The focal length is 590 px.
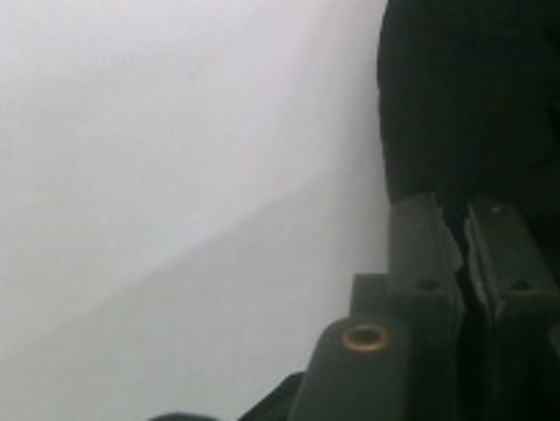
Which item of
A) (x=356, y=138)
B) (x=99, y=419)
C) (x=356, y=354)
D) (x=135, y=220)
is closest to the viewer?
(x=356, y=354)

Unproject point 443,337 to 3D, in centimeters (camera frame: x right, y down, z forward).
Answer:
(2.2, 1.7, 7.6)

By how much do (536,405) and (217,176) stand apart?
0.310 feet

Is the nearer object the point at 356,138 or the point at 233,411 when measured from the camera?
the point at 233,411

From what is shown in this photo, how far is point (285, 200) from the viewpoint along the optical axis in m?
0.145

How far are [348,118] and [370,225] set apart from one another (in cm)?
3.4

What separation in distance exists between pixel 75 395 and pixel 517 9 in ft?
0.504

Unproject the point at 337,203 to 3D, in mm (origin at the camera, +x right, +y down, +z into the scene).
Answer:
(15, -2, 147)

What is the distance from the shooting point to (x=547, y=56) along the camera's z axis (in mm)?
167

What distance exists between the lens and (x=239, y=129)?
0.505 ft

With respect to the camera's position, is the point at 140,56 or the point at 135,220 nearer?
the point at 135,220

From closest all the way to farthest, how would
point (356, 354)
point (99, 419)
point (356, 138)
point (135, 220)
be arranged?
point (356, 354)
point (99, 419)
point (135, 220)
point (356, 138)

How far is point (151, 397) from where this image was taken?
0.390ft

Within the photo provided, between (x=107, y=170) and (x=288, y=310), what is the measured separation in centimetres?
5.2

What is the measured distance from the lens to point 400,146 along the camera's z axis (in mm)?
140

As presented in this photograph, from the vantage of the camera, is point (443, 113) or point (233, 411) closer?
point (233, 411)

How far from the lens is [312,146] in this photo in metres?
0.155

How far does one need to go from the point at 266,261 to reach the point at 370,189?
33mm

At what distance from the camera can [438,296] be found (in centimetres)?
7.7

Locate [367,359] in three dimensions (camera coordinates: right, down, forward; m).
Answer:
(0.010, 0.017, 0.068)

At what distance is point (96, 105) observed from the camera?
152 mm

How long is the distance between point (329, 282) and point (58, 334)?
5.5 centimetres

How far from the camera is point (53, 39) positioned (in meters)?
0.161
